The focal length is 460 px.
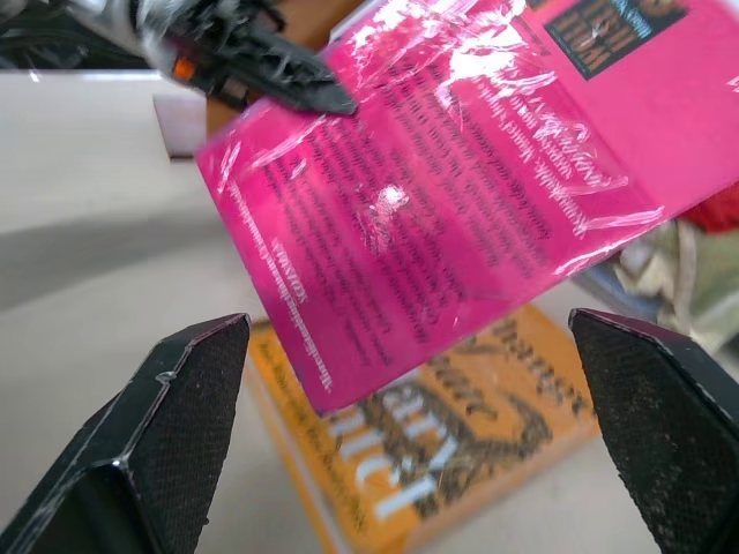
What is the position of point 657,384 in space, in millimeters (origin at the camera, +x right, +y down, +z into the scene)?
(46, 17, 70)

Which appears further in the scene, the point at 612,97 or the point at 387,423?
the point at 387,423

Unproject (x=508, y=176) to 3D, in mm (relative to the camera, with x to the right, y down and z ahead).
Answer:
(51, -35, 157)

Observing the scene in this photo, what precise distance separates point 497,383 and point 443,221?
0.174 m

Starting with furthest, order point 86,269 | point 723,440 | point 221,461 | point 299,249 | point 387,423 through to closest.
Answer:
1. point 86,269
2. point 387,423
3. point 299,249
4. point 221,461
5. point 723,440

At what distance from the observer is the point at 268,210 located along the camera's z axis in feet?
0.646

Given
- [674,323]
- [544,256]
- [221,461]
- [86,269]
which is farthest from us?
[674,323]

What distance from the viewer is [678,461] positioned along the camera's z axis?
0.066 m

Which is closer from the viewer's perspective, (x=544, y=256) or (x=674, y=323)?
(x=544, y=256)

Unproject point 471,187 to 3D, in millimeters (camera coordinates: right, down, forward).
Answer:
(39, -32, 161)

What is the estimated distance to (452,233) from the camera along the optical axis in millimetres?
161

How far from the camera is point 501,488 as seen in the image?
253mm

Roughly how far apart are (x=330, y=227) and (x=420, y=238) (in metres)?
0.038

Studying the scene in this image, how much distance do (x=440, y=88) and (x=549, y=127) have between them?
0.146 ft

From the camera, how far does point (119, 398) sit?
0.064m

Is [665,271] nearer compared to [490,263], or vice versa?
[490,263]

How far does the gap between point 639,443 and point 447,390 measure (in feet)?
0.704

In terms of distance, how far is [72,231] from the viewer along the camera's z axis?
369 millimetres

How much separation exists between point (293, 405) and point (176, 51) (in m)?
0.194

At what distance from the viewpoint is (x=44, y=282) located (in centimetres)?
32.1

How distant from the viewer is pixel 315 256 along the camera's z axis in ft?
0.604

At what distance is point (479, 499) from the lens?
0.792 feet

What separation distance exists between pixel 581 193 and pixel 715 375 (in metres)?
0.096
